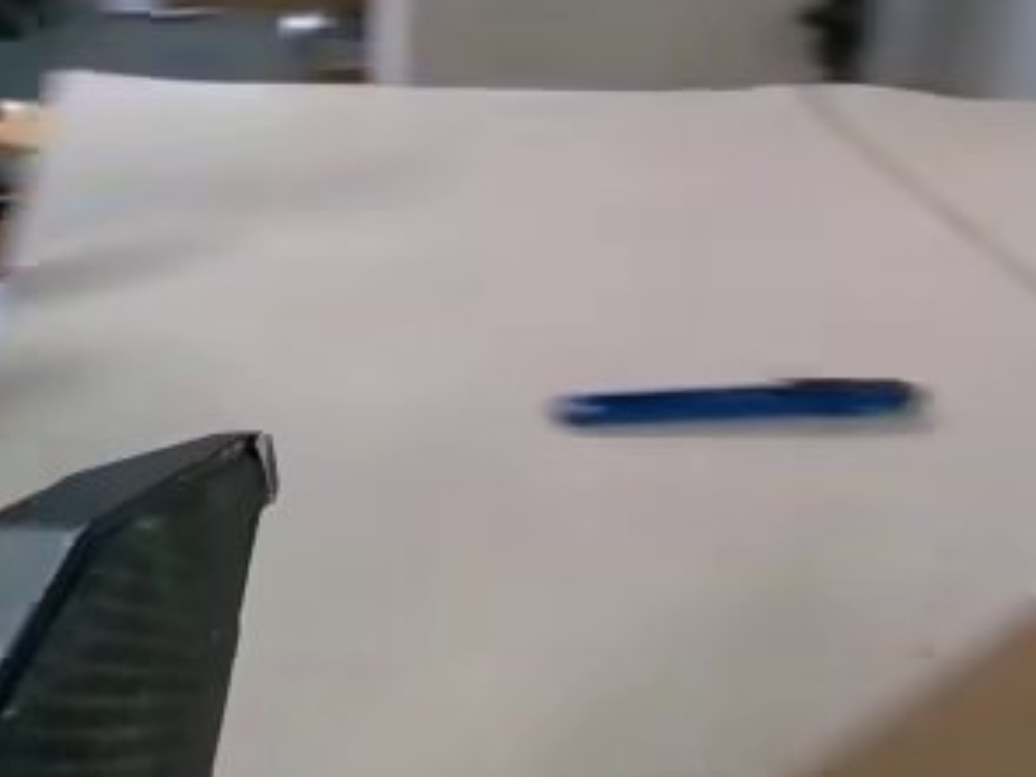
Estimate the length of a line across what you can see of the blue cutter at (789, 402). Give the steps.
True size ≈ 12.2 cm
Opposite edges: (551, 413), (925, 397)
Apparent size = √((925 - 551)² + (413 - 397)²) = 374 px
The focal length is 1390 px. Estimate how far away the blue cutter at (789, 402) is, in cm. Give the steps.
Distance = focal length · true size / apparent size = 1390 · 12.2 / 374 = 45.3 cm
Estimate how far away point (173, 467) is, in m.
0.089
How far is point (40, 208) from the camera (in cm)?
51.7
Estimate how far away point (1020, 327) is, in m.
0.520
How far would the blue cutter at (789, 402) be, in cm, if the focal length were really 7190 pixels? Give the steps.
Distance = focal length · true size / apparent size = 7190 · 12.2 / 374 = 234.5 cm
